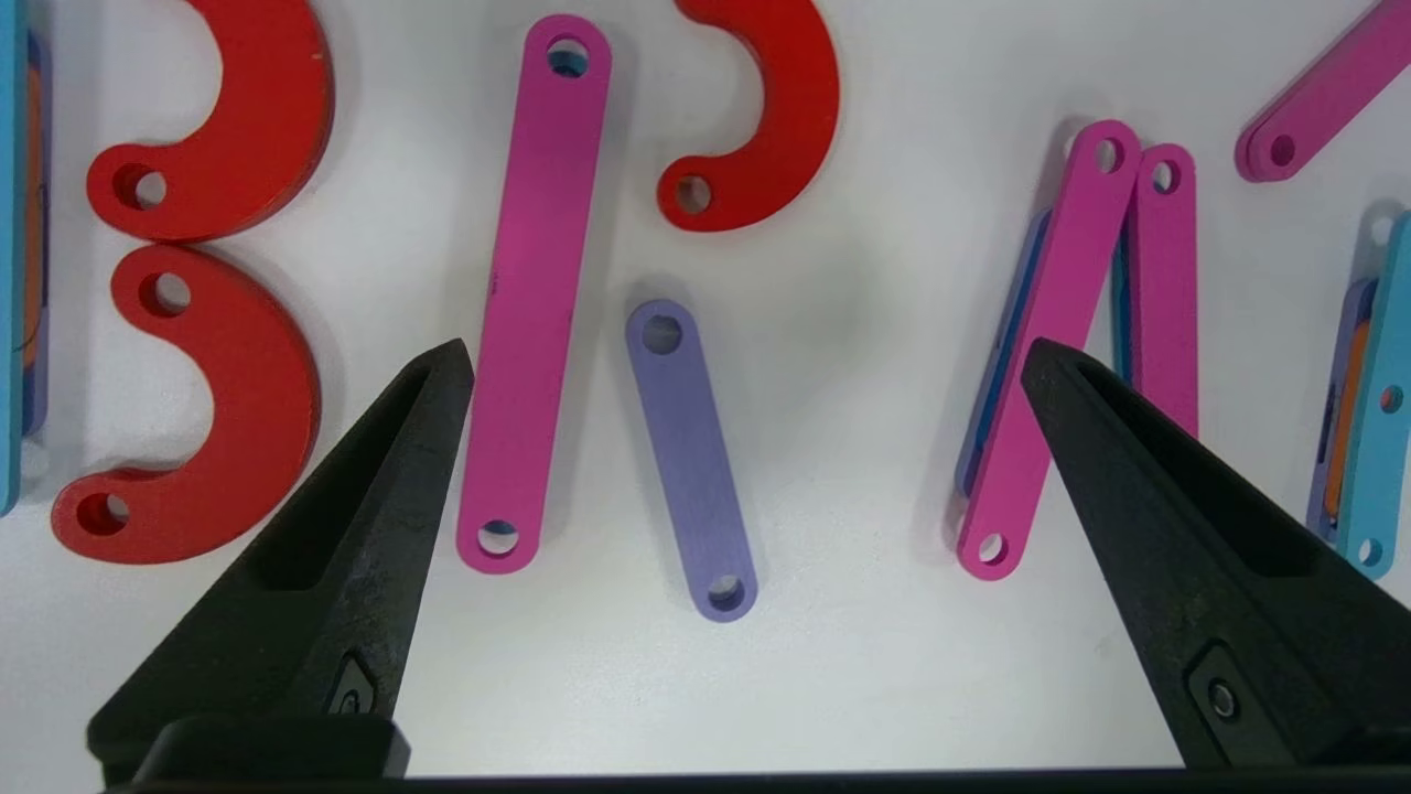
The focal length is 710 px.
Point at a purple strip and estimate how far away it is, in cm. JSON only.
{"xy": [664, 340], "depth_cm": 18.1}
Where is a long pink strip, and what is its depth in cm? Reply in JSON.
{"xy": [1163, 207], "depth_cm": 19.7}
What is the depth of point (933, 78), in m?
0.190
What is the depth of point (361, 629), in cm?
7.8
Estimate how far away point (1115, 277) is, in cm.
20.8
